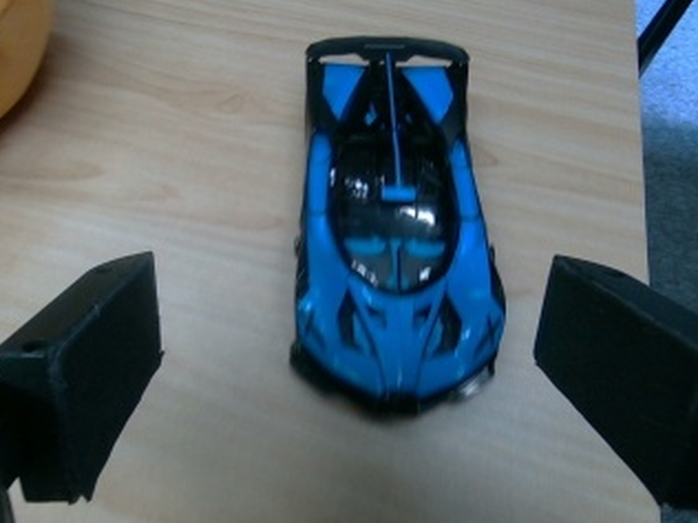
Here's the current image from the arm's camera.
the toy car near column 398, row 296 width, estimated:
6.2 centimetres
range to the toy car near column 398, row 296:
14.8 centimetres
